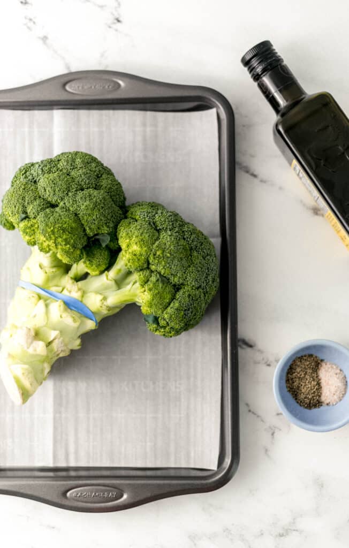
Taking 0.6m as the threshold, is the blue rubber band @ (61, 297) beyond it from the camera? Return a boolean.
true
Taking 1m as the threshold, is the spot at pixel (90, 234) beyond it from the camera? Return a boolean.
false
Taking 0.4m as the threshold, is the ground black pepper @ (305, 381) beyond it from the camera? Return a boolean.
true
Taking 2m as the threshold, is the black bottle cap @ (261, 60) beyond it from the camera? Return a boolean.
false
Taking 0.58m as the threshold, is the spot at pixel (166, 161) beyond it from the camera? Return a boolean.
true
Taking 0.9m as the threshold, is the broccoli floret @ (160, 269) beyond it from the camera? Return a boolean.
false
